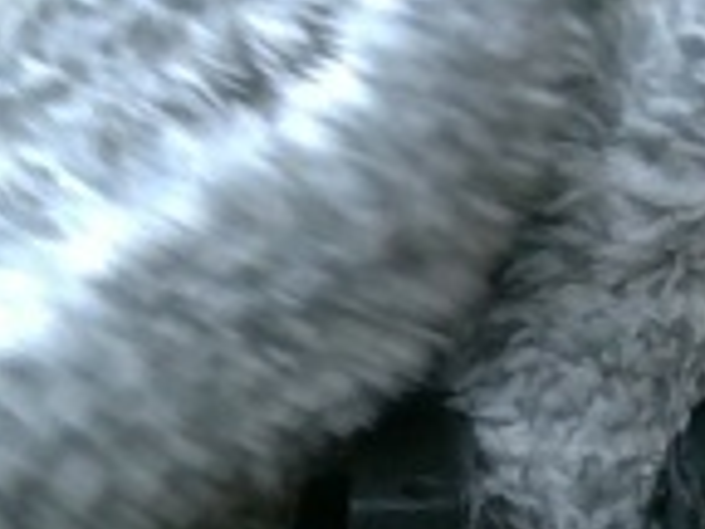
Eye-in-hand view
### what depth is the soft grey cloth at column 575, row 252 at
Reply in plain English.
The estimated depth of the soft grey cloth at column 575, row 252 from the camera is 3.4in.

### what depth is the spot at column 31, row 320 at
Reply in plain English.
The estimated depth of the spot at column 31, row 320 from the camera is 3.2in.

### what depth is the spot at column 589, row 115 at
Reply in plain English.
The estimated depth of the spot at column 589, row 115 from the camera is 3.4in.

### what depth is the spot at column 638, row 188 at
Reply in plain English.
The estimated depth of the spot at column 638, row 188 from the camera is 3.3in.

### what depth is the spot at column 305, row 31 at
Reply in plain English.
The estimated depth of the spot at column 305, row 31 from the camera is 3.3in.

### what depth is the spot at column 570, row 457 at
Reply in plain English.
The estimated depth of the spot at column 570, row 457 from the camera is 3.3in.

